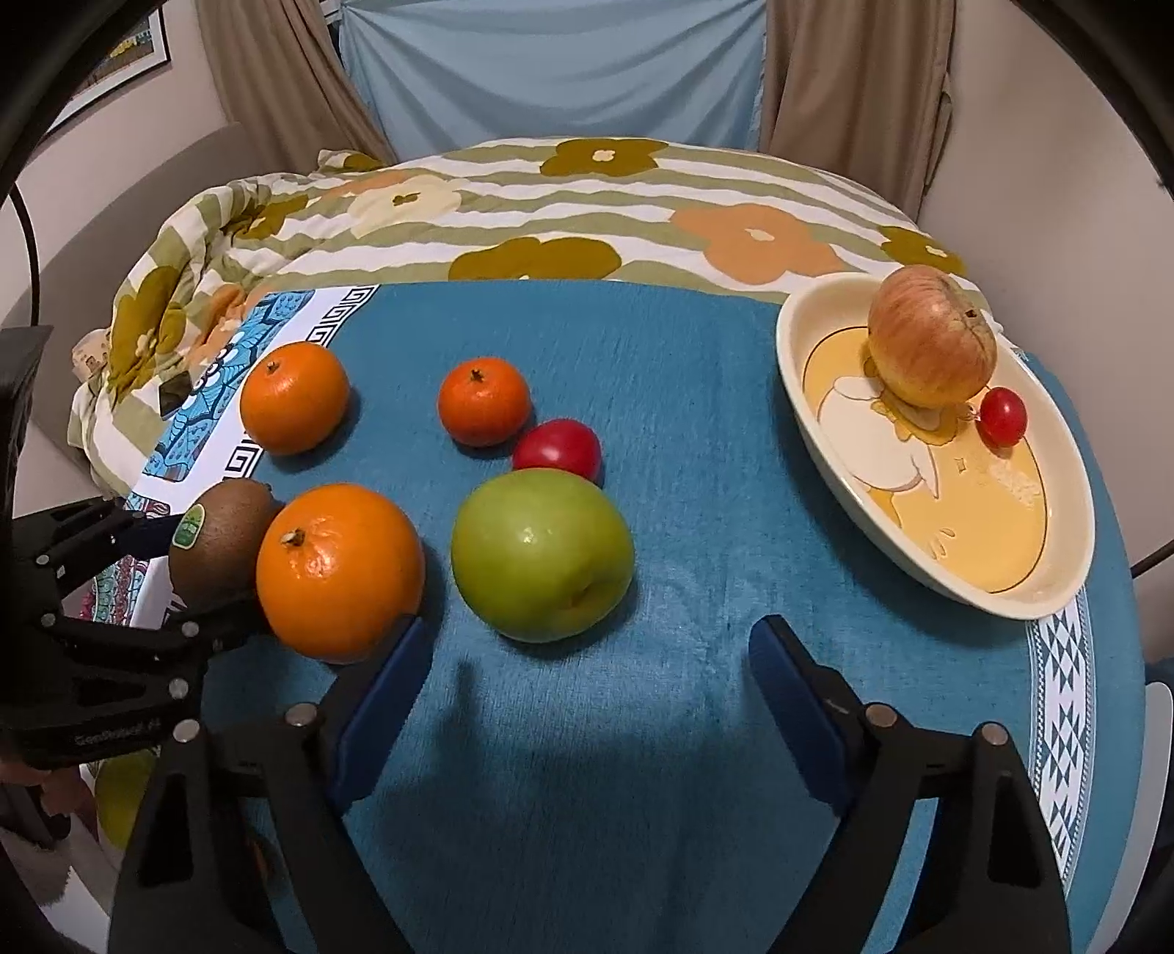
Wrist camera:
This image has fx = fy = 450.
Mirror the photo across its vertical centre line. From the big orange located at x=340, y=561, which way is the green apple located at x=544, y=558 now, right or left?
left

Which side of the big orange located at x=340, y=561 is the midpoint between the big orange located at x=340, y=561 and the green apple, left or right?
right

